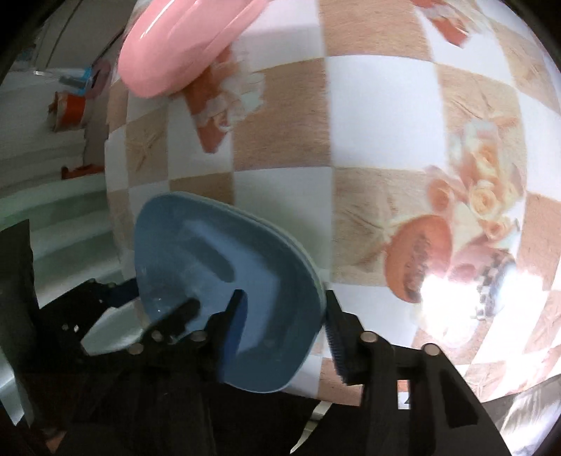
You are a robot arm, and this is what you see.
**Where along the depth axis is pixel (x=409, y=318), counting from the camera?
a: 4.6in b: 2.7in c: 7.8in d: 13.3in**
a

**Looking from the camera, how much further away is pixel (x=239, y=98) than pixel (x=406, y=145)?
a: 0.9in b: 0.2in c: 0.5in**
a

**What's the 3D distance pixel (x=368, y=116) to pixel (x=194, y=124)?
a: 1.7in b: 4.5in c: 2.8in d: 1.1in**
b

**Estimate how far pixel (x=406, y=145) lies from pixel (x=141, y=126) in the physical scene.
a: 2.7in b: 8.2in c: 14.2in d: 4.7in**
b

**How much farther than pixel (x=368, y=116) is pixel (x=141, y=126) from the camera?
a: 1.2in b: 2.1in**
b

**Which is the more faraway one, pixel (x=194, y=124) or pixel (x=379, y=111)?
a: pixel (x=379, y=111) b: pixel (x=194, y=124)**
b

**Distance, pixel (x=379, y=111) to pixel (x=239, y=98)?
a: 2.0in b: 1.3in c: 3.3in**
c

